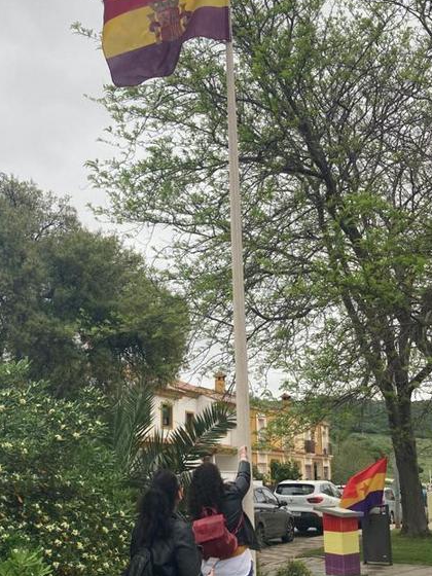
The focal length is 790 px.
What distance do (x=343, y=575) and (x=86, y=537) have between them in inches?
303

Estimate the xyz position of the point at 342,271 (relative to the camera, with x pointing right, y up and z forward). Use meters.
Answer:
(1.94, 0.26, 12.28)

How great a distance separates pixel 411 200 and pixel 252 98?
341cm

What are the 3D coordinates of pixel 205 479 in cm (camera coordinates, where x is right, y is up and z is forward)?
(-7, -129, 530)

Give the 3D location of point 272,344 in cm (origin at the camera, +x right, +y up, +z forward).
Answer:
(102, -102, 1447)

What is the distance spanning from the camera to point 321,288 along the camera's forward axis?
12.2 meters

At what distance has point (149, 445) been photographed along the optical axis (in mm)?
7478

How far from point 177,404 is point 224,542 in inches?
1594

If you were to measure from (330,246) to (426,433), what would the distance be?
505 cm

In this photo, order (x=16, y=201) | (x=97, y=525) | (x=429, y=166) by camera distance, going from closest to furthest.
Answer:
1. (x=97, y=525)
2. (x=429, y=166)
3. (x=16, y=201)

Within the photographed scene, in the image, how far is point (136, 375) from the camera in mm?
8974

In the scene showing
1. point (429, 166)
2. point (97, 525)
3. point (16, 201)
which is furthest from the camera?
point (16, 201)

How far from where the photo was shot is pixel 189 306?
1448 cm

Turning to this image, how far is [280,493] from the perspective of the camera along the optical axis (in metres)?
25.1

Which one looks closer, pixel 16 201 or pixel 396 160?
pixel 396 160

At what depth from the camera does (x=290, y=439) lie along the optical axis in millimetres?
14361

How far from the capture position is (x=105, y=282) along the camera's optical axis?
26203 mm

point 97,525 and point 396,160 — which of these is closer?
point 97,525

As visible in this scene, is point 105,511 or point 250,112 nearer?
point 105,511

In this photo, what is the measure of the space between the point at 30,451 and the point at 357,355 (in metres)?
8.21

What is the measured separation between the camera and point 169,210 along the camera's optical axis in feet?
48.4

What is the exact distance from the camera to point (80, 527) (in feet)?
16.9

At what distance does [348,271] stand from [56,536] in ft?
27.0
